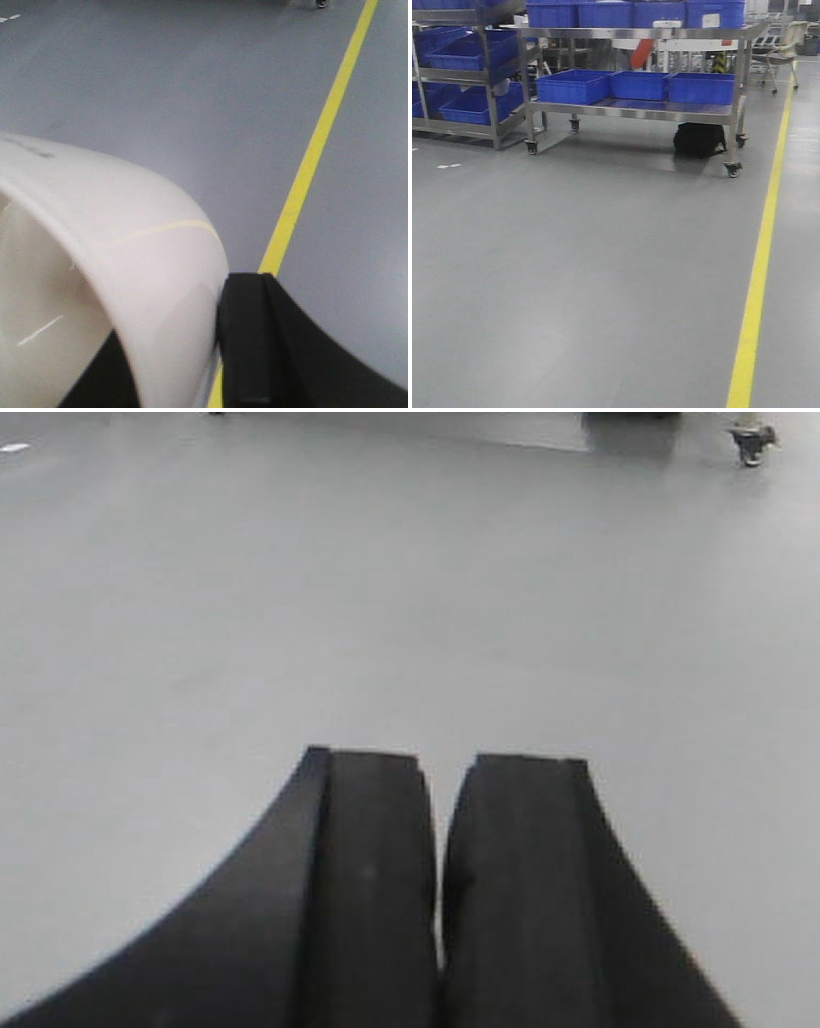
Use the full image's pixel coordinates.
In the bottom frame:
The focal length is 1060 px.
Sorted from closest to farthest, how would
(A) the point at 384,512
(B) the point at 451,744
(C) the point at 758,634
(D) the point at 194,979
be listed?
(D) the point at 194,979 < (B) the point at 451,744 < (C) the point at 758,634 < (A) the point at 384,512

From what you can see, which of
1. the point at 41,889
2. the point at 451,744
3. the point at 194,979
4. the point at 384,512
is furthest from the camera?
the point at 384,512

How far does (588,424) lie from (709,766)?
1424 mm

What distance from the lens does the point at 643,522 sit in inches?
88.08

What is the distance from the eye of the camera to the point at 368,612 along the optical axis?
192.8cm

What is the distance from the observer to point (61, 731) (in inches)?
64.74

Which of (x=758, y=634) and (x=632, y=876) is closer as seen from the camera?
(x=632, y=876)

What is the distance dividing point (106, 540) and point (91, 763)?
768 mm

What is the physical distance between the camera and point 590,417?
2759mm

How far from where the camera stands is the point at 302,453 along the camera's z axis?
2562 millimetres

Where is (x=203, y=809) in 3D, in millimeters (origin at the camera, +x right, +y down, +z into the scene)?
(-285, 122, 1492)

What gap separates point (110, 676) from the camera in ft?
5.802

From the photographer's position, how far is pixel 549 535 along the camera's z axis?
86.17 inches

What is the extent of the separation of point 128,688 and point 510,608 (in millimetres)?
696

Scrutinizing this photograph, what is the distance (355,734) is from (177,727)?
0.278 m

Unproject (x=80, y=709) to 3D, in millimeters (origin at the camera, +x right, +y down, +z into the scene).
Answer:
(-521, -16, 1693)

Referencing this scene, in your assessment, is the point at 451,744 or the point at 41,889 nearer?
the point at 41,889

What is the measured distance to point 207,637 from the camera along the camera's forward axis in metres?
1.870

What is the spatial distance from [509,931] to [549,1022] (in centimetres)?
1.1

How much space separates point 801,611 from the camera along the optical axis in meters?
1.938

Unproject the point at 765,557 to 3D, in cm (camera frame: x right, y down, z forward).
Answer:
(71.4, -32.6, 210.8)

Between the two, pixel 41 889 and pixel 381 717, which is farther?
pixel 381 717

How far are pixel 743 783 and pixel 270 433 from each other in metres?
1.655
